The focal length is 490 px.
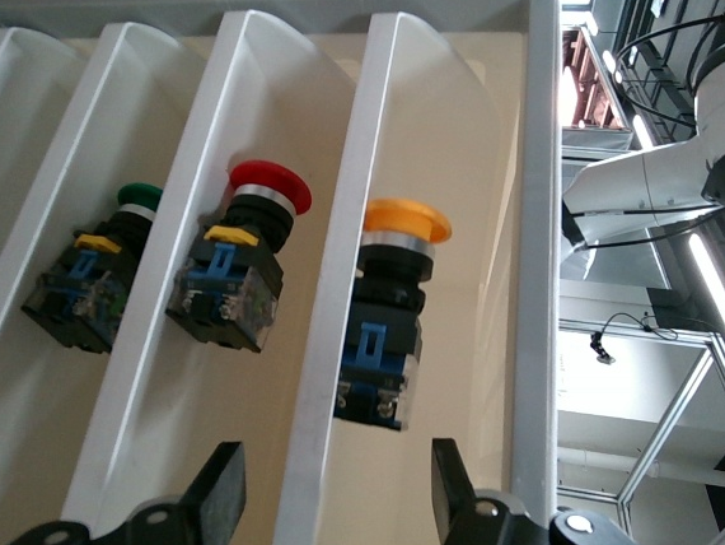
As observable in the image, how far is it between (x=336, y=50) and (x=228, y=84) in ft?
0.191

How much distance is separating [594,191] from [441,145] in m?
0.500

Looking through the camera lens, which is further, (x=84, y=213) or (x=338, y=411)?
(x=84, y=213)

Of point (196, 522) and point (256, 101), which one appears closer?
point (196, 522)

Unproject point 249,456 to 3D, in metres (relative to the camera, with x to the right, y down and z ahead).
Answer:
(-0.048, 0.079, 0.212)

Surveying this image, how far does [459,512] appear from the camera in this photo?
4.38 inches

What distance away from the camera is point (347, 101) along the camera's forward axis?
24.0 centimetres

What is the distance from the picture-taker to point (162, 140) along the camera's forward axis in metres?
0.260

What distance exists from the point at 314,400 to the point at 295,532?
3.6 cm

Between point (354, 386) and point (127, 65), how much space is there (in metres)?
0.194

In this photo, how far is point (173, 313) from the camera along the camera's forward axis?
0.598 feet

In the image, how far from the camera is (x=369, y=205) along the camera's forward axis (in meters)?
0.179

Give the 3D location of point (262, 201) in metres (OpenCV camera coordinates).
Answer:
(-0.042, -0.030, 0.207)

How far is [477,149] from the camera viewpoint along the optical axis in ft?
0.779

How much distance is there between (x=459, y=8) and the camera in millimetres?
210

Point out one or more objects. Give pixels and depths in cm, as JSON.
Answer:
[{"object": "red-capped button", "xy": [247, 273], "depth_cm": 19.2}, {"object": "white divider", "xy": [327, 348], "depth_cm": 15.4}]

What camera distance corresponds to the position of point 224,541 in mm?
135

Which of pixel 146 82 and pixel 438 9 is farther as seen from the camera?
pixel 146 82
